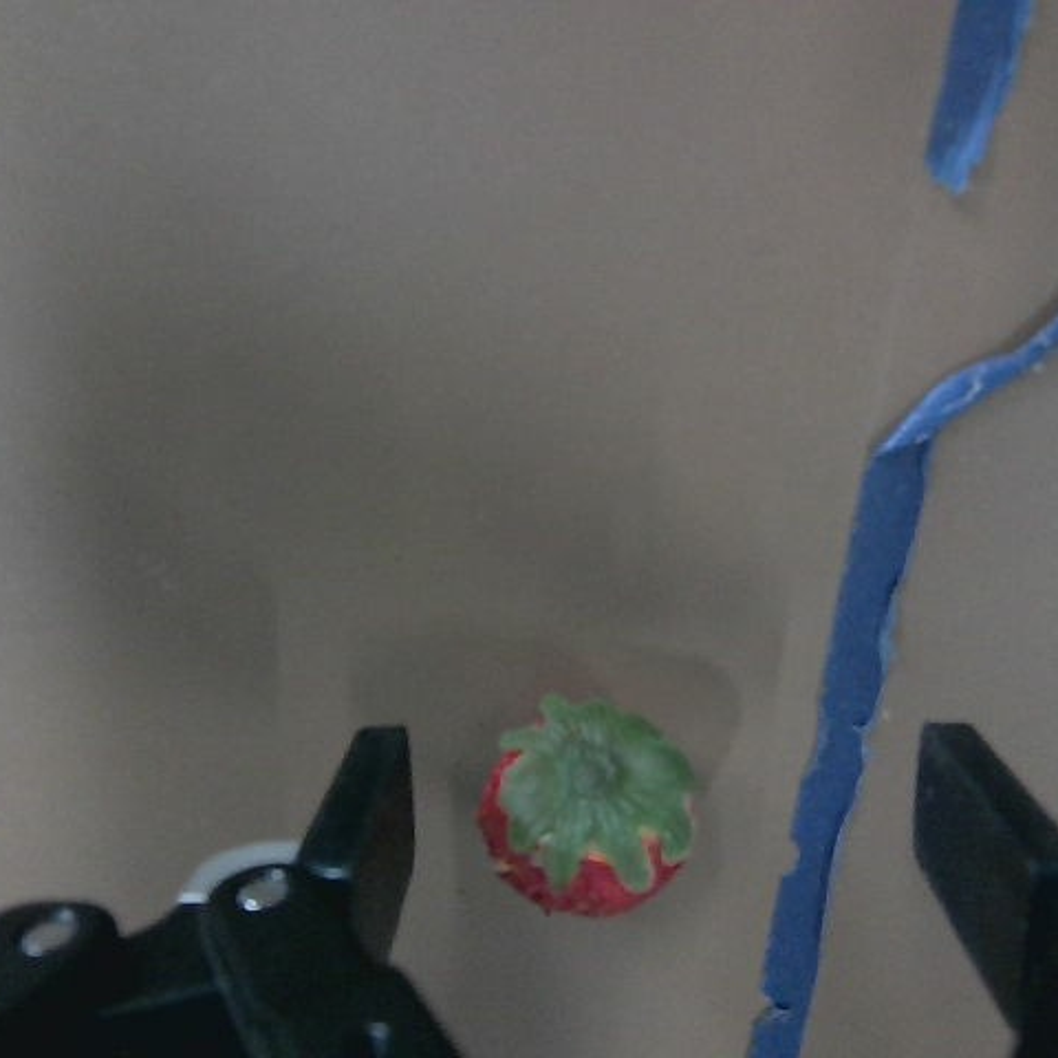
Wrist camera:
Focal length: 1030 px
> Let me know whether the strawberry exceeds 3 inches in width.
No.
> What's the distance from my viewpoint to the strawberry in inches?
6.2 inches.
